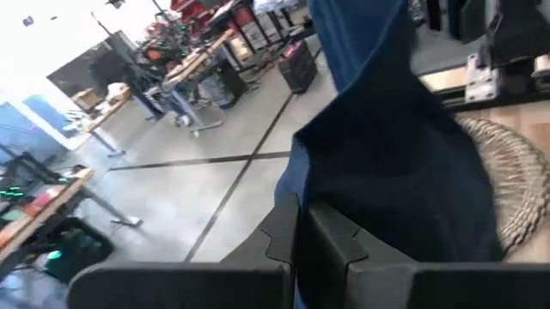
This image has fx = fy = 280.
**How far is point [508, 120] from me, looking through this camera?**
Point [508, 120] sits about 534 mm away.

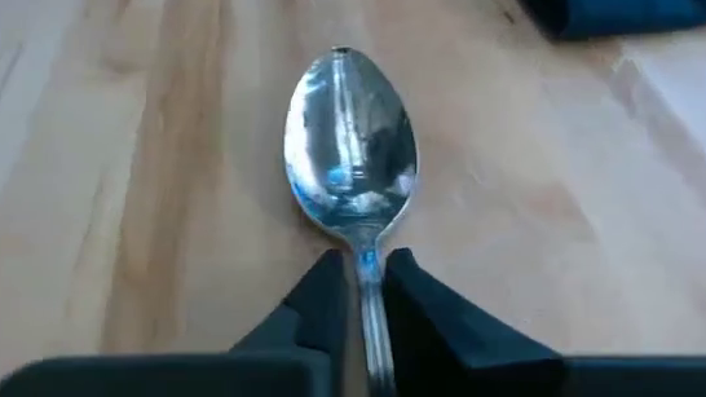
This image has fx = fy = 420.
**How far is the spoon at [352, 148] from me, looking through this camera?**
The spoon at [352, 148] sits about 103 mm away.

